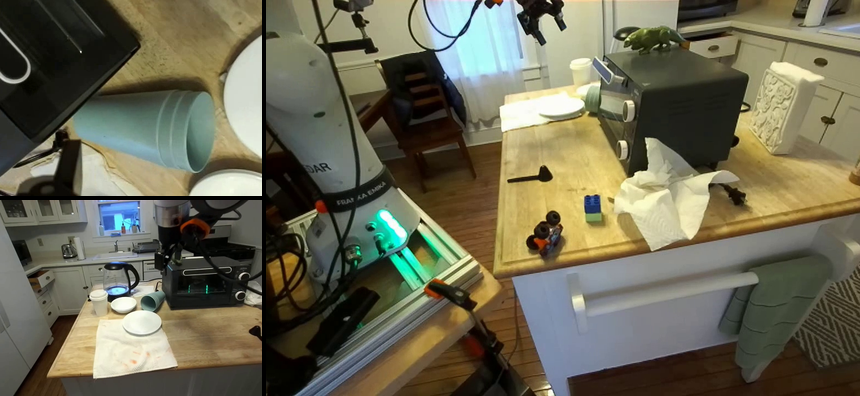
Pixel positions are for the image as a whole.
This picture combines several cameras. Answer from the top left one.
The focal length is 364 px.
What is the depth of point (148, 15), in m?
0.409
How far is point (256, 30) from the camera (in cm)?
37.1
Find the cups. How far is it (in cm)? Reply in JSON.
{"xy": [130, 128], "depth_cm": 40.0}
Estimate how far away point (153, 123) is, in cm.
38.1
